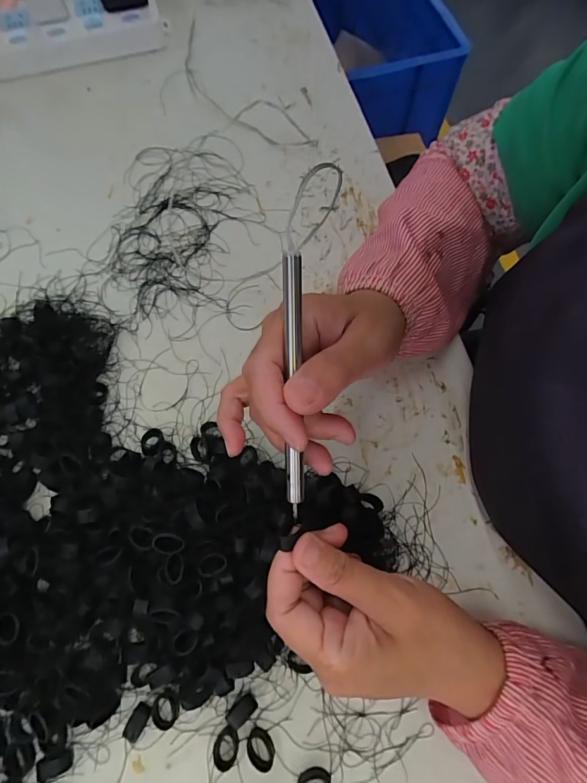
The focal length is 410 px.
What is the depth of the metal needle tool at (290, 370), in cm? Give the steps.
Edge pixels: (291, 254), (295, 522)
Physical size across the view: about 13.3 cm
Size in the image = sqrt((295 - 291)^2 + (522 - 254)^2) = 268 px
Distance = focal length * physical size / size in the image = 410 * 13.3 / 268 = 20.3 cm
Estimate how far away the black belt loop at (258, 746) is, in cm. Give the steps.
Edge pixels: (255, 725), (265, 773)
Physical size across the view: about 3.1 cm
Size in the image = sqrt((265 - 255)^2 + (773 - 725)^2) = 49 px
Distance = focal length * physical size / size in the image = 410 * 3.1 / 49 = 25.9 cm
